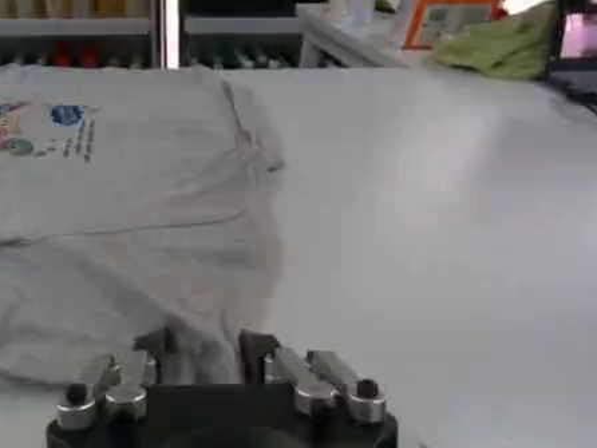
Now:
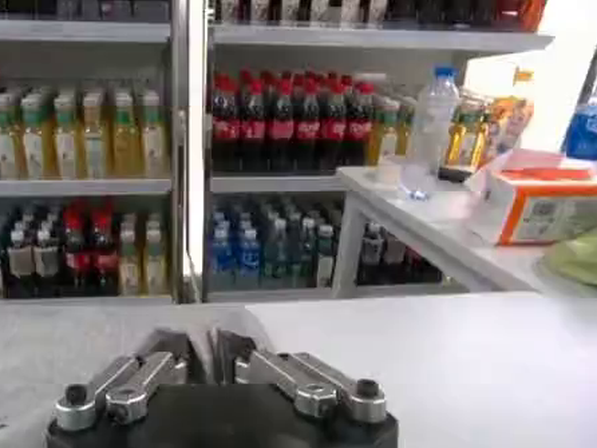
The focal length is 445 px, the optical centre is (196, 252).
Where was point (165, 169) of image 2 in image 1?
[144, 8]
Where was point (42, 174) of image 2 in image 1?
[30, 11]
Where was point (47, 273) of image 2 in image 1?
hidden
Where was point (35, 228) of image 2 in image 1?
hidden
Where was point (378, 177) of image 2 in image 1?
[330, 9]
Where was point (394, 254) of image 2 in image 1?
hidden
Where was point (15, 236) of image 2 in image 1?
hidden
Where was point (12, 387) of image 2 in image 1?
[54, 97]
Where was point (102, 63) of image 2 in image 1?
out of view
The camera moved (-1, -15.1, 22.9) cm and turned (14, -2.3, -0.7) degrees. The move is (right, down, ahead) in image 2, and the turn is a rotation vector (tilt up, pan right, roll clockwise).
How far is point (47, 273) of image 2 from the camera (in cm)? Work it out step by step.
Match in image 1: hidden, so can't triangulate
Estimated depth ≈ 118.8 cm
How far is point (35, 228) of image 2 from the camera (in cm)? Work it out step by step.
Match in image 1: hidden, so can't triangulate
Estimated depth ≈ 121.6 cm
